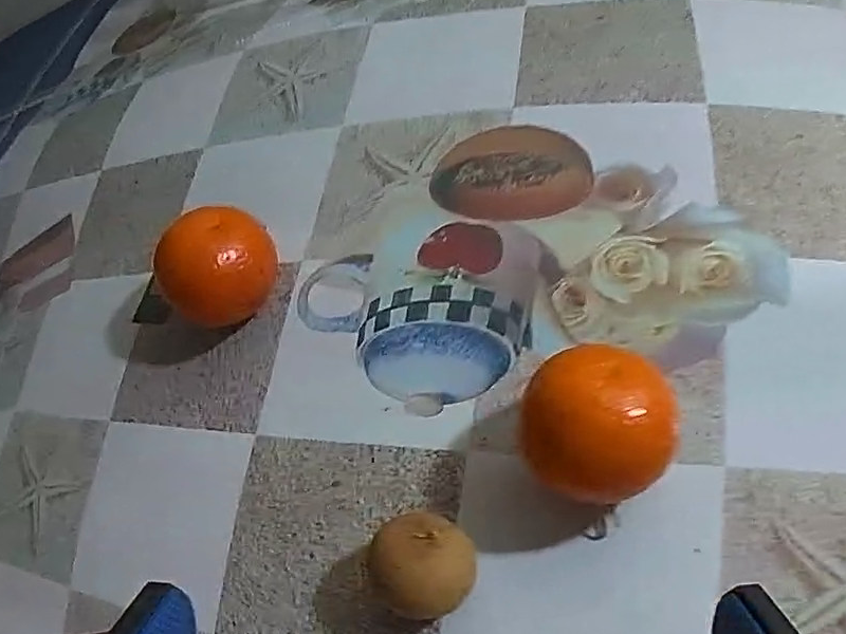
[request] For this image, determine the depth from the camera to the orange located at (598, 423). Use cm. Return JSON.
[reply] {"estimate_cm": 13.2}
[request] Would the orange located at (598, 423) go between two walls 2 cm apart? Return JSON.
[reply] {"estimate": false}
